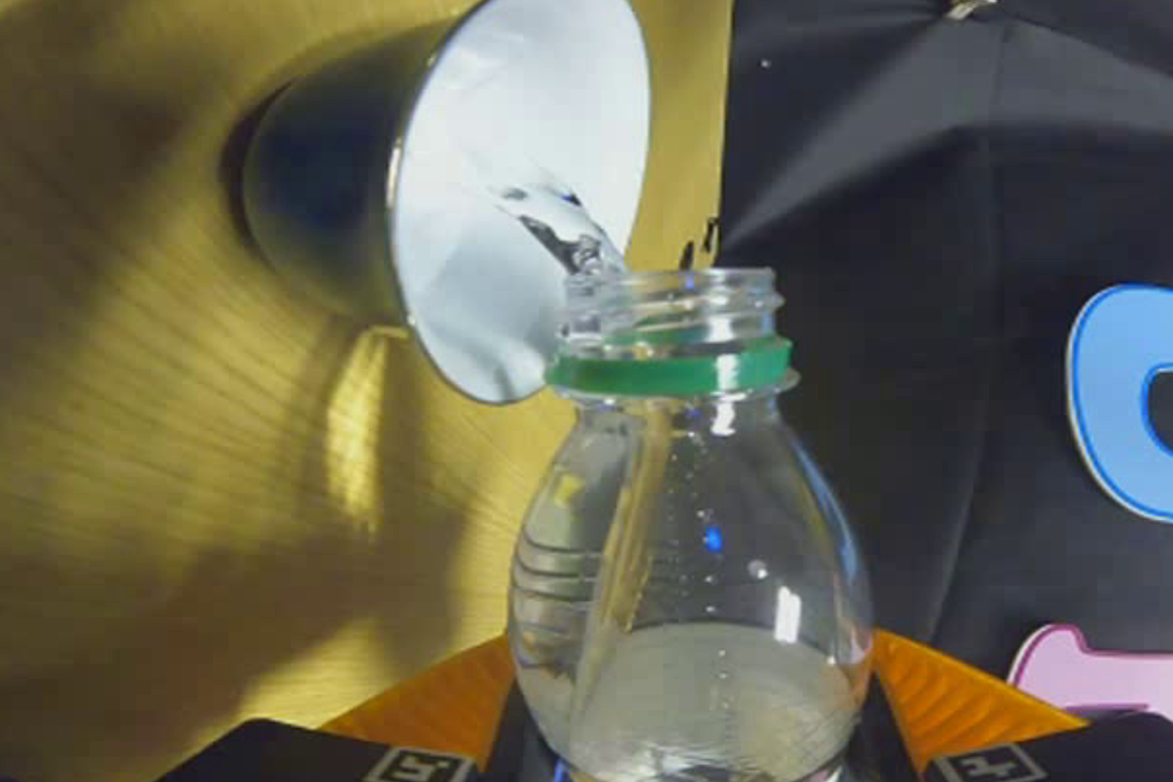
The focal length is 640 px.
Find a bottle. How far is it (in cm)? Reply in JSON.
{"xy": [689, 623], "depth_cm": 9.0}
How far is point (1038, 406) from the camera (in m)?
0.499
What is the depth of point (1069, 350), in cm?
50.8
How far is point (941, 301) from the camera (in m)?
0.599
